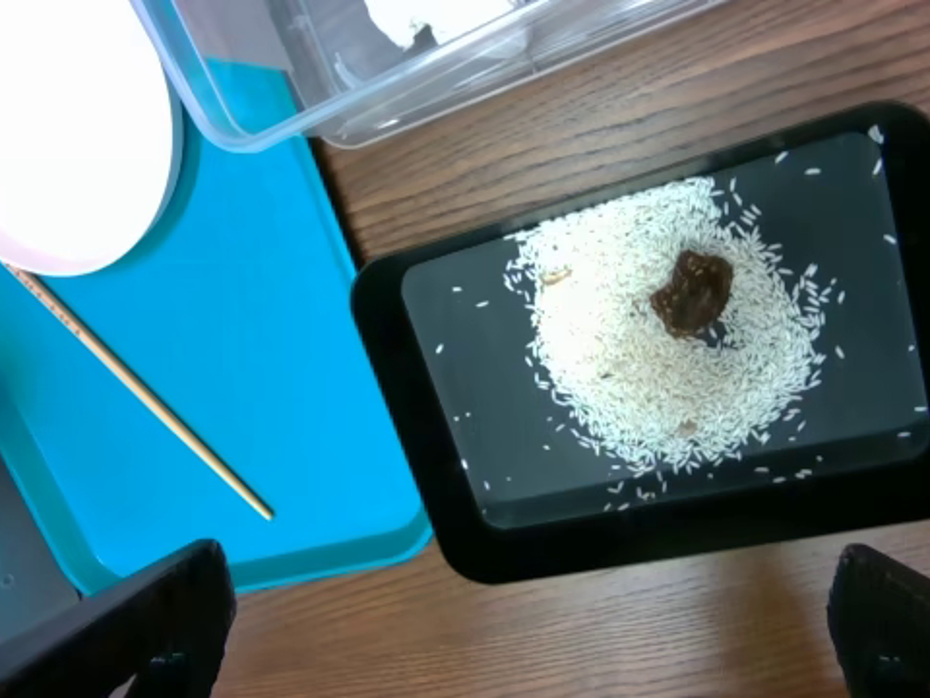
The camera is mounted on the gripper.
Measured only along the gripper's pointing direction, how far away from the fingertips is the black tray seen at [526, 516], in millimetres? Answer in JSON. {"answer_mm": 225}
